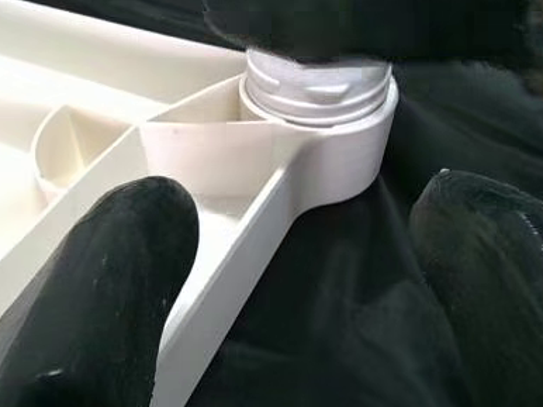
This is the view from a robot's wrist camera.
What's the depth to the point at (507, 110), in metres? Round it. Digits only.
0.28
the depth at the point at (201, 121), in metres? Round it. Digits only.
0.21
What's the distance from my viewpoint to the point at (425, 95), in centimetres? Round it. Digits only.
29
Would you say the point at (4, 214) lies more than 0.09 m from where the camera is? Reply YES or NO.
YES
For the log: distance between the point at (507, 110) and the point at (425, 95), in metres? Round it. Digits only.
0.04
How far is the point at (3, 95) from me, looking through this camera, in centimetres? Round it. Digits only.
24
